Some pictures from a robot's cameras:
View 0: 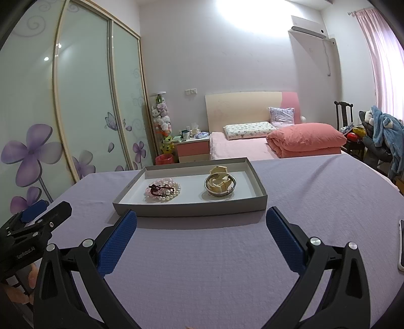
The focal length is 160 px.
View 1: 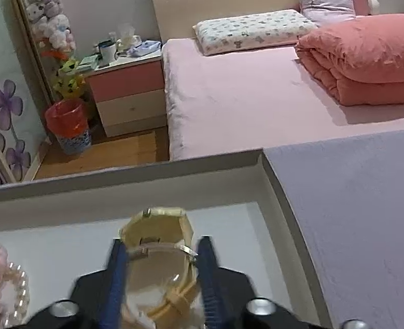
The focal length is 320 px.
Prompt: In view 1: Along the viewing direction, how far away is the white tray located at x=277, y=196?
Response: 0.22 m

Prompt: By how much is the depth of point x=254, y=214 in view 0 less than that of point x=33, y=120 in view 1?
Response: 1.51 m

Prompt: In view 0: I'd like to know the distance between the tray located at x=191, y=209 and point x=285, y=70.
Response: 2.56 m

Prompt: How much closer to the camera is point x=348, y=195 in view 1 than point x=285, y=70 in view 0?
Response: 1.60 m

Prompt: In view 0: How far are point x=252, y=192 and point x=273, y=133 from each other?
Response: 1.22 m

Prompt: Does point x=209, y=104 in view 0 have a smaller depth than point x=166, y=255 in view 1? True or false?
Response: false

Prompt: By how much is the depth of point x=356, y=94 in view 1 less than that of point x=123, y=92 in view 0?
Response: 0.53 m

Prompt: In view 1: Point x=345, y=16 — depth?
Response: 1.68 m

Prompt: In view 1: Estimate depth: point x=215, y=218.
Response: 0.24 m

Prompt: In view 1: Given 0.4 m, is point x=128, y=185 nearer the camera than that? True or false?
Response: true

